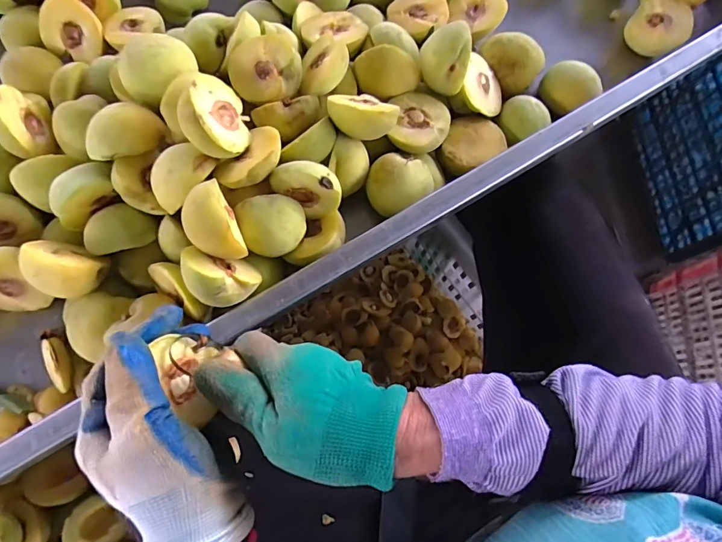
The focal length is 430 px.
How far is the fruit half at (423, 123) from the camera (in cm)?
39.3
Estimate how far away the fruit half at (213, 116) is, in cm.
31.6
